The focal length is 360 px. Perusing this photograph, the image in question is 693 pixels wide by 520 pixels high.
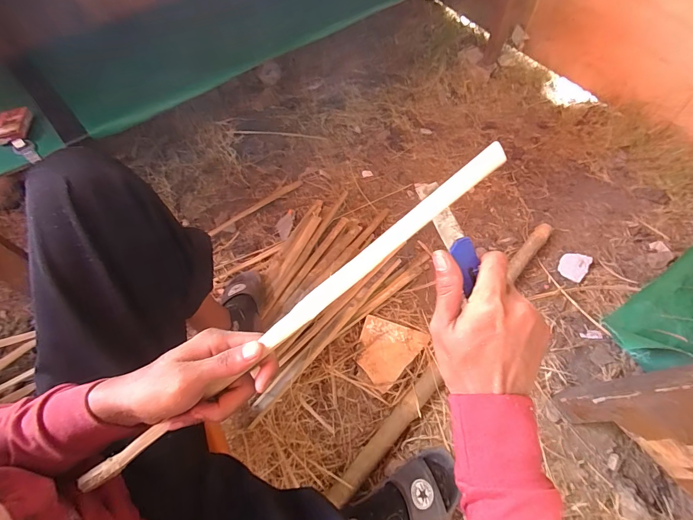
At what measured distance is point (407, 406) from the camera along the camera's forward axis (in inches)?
28.57

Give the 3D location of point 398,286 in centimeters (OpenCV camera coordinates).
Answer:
(13.0, 6.7, 88.6)

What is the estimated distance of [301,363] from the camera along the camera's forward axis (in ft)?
2.41

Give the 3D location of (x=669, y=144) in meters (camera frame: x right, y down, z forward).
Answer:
(0.986, -0.353, 1.090)

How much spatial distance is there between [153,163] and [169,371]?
88.3cm

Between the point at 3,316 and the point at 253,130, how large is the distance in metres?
0.78

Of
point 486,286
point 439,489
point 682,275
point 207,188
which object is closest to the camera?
point 486,286

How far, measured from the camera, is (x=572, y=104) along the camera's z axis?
51.02 inches

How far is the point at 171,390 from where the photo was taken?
10.33 inches

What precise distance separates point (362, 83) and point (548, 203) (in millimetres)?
739

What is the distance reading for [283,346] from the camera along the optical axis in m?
0.75

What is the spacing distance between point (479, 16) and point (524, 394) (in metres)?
1.60

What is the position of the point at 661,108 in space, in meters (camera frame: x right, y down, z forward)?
(0.957, -0.461, 1.086)

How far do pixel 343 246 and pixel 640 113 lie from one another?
1035 millimetres

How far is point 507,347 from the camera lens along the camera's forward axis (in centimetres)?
25.1

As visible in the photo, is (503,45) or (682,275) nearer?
(682,275)

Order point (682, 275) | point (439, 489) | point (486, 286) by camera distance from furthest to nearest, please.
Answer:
1. point (682, 275)
2. point (439, 489)
3. point (486, 286)

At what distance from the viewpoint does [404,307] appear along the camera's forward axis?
2.853 ft

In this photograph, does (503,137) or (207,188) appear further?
(503,137)

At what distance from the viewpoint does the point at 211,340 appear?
0.940 feet

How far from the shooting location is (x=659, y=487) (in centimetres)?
72.8

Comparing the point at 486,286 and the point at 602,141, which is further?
the point at 602,141

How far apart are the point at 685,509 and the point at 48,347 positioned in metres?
1.11
